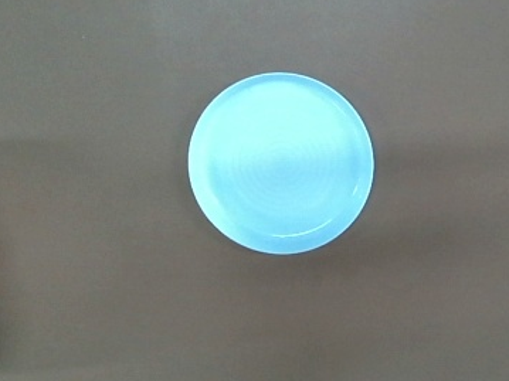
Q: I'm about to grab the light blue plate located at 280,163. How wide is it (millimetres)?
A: 184mm.
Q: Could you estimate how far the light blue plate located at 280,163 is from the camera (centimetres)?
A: 56cm.
